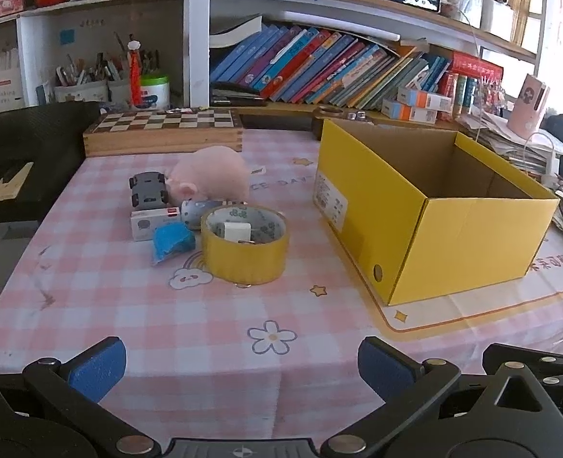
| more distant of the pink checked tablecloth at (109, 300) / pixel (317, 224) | Pixel (317, 224) |
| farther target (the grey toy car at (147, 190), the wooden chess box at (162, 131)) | The wooden chess box |
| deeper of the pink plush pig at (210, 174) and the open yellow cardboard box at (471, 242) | The pink plush pig |
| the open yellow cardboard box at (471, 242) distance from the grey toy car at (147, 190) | 35.9 cm |
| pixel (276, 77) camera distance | 79.3 cm |
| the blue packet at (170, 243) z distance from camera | 35.1 cm |
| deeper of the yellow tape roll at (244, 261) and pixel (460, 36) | Pixel (460, 36) |
